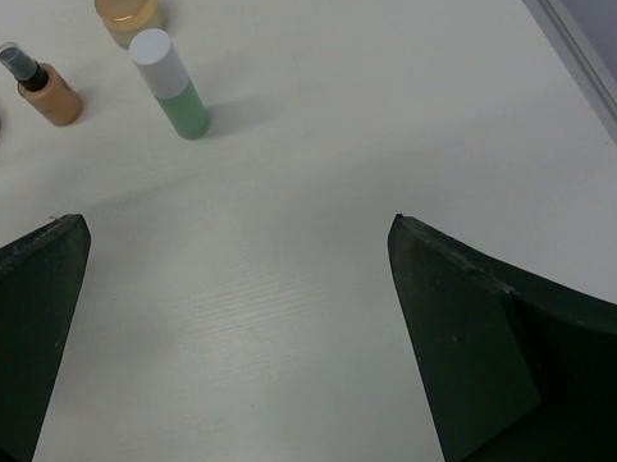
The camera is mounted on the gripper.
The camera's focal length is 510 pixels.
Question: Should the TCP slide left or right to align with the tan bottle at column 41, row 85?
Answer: Left, that's it.

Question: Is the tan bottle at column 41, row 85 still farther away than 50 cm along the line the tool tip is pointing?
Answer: nope

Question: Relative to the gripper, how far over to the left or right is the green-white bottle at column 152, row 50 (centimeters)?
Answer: Estimate: 5.6 cm to the left.

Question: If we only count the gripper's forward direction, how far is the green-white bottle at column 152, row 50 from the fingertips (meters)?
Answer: Roughly 0.192 m ahead of the tips.

